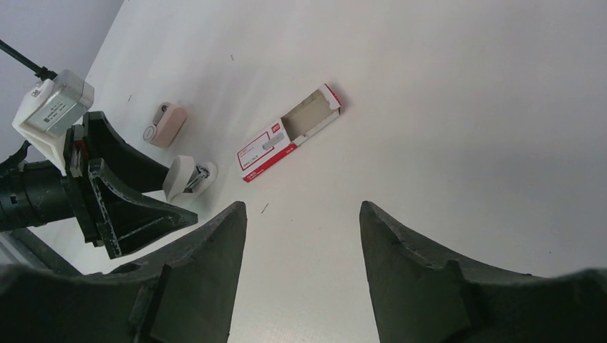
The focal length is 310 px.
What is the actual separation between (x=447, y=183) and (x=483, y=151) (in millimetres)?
35

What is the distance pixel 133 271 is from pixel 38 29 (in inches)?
32.53

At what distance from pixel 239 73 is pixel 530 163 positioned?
13.08 inches

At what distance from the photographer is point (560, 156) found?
20.4 cm

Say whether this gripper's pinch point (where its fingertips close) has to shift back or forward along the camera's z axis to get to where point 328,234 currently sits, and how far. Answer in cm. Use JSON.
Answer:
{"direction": "forward", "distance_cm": 11.9}

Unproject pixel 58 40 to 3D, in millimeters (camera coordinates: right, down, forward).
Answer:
(-538, -286, 660)

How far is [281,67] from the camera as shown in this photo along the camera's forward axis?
366 millimetres

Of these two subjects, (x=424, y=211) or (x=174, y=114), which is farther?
(x=174, y=114)

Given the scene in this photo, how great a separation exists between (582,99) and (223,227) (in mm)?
250

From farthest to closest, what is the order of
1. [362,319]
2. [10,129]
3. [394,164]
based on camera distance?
[10,129] > [394,164] > [362,319]

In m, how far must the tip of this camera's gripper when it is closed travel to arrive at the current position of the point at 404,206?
0.12

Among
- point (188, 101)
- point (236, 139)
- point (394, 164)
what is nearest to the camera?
point (394, 164)

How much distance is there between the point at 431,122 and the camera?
255 mm

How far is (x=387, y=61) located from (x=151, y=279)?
0.948 feet

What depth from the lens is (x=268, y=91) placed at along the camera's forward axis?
0.36 meters

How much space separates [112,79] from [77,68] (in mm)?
189

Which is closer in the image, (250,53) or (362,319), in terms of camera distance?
(362,319)

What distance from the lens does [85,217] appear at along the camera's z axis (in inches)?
10.48

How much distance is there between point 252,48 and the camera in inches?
16.02

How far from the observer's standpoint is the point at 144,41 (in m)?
0.58

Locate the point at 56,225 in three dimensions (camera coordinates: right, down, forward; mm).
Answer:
(-429, 92, 521)

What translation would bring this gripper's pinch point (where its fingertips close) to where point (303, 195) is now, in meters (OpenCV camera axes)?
(0.000, 0.005, 0.145)

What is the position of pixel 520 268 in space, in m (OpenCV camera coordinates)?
(0.138, 0.062, 0.195)

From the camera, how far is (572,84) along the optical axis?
21.4 centimetres

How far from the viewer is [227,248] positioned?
0.11 m

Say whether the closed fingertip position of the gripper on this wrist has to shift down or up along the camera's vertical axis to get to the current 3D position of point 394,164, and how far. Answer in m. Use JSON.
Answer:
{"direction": "up", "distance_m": 0.023}

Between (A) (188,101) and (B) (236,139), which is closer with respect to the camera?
(B) (236,139)
